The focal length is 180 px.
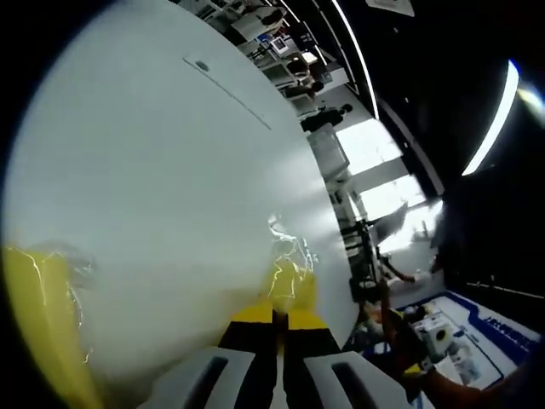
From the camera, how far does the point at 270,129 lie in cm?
40.8

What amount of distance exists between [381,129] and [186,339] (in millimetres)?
5152

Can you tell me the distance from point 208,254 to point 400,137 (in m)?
4.69

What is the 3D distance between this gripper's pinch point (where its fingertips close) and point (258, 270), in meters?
0.09

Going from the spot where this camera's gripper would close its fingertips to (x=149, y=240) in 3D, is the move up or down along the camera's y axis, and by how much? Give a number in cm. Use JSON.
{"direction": "up", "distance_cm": 3.6}

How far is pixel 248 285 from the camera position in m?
0.18

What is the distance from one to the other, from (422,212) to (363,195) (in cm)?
146.7

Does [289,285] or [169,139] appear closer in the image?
[289,285]

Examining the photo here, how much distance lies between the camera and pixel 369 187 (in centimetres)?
380.6

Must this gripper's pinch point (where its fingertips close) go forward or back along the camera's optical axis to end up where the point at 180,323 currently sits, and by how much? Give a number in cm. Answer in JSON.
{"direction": "back", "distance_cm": 2.2}

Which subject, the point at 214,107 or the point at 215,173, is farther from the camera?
the point at 214,107

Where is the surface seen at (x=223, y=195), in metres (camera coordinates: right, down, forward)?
(-0.066, -0.028, 0.196)

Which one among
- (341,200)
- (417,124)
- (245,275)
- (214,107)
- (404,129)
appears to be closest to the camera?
(245,275)

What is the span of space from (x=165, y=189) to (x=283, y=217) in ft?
0.68

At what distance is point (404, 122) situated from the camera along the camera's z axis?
8.900 feet

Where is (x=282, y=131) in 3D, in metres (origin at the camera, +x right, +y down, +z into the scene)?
(0.002, -0.266, 0.495)

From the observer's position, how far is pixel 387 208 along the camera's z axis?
3.52 meters

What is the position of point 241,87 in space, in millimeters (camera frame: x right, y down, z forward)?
(-96, -319, 338)

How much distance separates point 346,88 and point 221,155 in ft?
20.17

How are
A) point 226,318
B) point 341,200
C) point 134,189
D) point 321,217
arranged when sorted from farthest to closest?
point 341,200, point 321,217, point 226,318, point 134,189

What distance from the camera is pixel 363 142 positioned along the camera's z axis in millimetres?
3967

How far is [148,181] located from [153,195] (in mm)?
14

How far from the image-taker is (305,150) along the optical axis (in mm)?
686

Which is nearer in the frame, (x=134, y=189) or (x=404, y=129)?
(x=134, y=189)

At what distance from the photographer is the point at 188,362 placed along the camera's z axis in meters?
0.05

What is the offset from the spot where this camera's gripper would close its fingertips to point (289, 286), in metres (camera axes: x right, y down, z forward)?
(0.007, -0.007, -0.011)

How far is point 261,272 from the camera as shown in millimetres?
211
